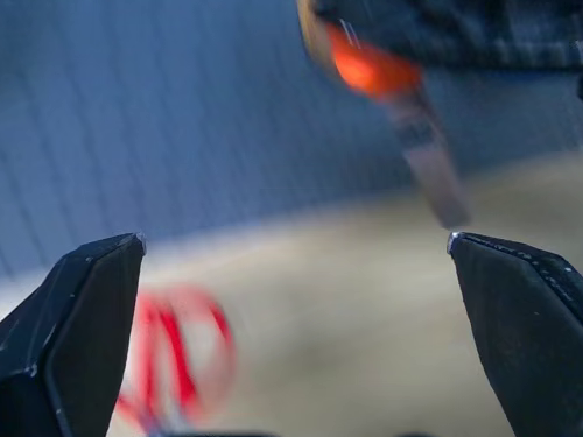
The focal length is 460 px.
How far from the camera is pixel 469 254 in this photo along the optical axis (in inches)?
4.06

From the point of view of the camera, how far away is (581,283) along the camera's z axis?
0.076 m

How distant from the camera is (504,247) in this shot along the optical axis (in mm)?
90

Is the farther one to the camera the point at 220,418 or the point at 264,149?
the point at 264,149

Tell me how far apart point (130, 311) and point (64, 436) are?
0.113 feet

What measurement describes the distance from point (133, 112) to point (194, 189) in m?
0.076

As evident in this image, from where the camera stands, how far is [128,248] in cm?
9.5

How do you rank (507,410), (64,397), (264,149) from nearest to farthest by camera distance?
(64,397), (507,410), (264,149)

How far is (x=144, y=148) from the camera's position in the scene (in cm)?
28.5

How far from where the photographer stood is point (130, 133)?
27.3 cm

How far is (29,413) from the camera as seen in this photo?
5.9 centimetres

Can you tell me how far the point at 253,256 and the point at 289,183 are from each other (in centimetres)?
6.5

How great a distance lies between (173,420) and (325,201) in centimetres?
20.0

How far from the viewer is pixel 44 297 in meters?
0.069

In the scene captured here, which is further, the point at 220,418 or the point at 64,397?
the point at 220,418

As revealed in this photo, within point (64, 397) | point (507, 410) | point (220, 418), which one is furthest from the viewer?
point (220, 418)

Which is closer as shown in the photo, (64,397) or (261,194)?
(64,397)

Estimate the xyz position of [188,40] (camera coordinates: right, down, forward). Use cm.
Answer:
(-5.7, -9.9, 24.8)

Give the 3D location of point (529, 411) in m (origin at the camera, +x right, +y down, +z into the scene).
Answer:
(0.040, 0.033, 0.080)

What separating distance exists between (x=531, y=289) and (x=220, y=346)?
0.253 metres

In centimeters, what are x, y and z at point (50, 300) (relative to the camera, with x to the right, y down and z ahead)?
(-3.7, 1.3, 6.8)

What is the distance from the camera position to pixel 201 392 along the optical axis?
11.16 inches

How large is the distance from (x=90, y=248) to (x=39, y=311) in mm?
22
